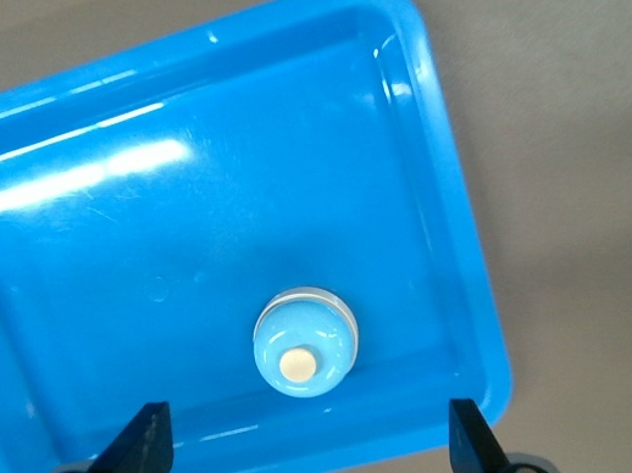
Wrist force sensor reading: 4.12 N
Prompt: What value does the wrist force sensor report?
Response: The wrist force sensor reports 4.12 N.

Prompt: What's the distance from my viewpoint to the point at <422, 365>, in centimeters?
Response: about 29.5 centimeters

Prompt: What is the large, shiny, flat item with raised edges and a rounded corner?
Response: It is a blue tray.

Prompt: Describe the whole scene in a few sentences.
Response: A glossy blue tray lies on a plain grey-brown surface, with bright light reflecting off it. A round, light blue object with a cream knob and a silvery rim sits in the tray. Dark gripper fingers show at the bottom edge of the view.

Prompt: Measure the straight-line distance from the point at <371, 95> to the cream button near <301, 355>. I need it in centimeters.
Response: about 15.1 centimeters

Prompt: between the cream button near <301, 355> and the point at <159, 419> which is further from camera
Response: the cream button near <301, 355>

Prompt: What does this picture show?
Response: It shows a robot gripper's view of a blue tray holding a small, round, light blue object that looks like a bell.

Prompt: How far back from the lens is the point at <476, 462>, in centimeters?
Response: about 11.5 centimeters

